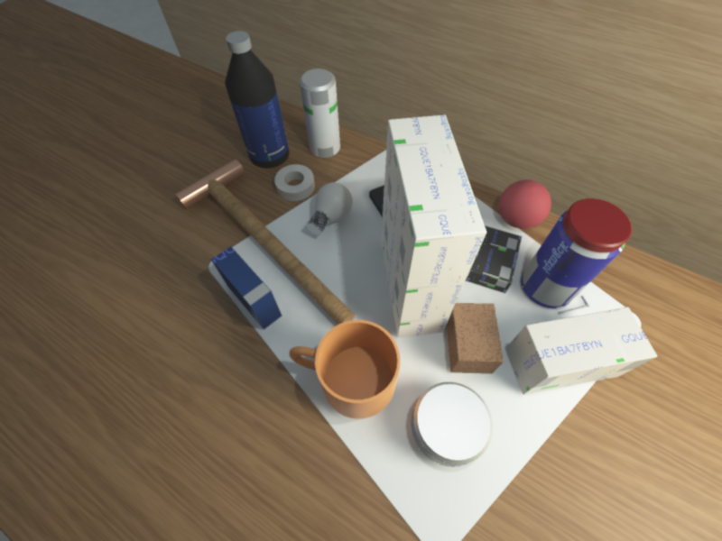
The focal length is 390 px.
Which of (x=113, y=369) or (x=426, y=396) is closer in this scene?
(x=426, y=396)

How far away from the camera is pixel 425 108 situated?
1.036 metres

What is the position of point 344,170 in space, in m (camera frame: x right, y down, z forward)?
(-0.028, -0.168, 0.666)

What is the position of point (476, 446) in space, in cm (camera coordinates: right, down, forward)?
(11.9, 18.3, 40.9)

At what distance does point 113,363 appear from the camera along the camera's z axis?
0.497m

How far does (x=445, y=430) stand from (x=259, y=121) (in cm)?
49.2

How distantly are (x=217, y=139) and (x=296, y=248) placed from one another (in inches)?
11.38

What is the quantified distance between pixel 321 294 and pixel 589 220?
320mm

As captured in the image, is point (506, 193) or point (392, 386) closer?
point (392, 386)

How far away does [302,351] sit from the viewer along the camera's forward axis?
1.401ft

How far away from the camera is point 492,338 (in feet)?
1.499

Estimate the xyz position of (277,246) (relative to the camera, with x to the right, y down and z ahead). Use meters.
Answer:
(-0.117, -0.034, 0.554)

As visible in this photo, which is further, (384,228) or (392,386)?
(384,228)

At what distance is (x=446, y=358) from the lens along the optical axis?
1.622 ft

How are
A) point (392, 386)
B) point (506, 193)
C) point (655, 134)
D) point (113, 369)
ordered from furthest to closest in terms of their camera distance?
point (655, 134)
point (506, 193)
point (113, 369)
point (392, 386)

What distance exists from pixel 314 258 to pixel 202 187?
8.50 inches

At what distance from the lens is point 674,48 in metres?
0.669

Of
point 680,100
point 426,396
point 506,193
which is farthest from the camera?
point 680,100

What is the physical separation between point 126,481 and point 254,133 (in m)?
0.485

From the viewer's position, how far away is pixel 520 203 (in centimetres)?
54.5

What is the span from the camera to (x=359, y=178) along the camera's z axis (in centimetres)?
65.3

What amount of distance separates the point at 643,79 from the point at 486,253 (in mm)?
513

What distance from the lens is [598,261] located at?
1.380 feet
